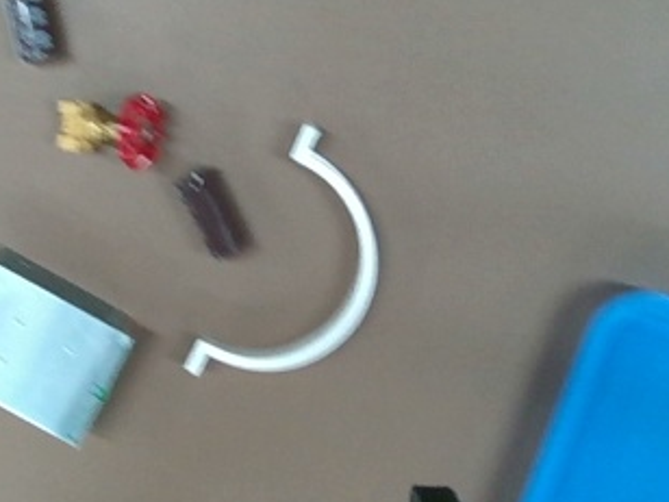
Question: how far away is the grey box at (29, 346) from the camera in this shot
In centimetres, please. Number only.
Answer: 58.9

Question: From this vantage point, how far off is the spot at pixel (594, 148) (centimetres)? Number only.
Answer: 59.9

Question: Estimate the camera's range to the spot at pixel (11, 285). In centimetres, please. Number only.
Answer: 58.0

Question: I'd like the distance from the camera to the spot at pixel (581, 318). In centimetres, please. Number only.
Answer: 62.5

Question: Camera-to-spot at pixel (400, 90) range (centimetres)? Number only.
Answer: 58.9

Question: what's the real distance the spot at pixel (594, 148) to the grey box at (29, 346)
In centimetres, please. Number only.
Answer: 41.9

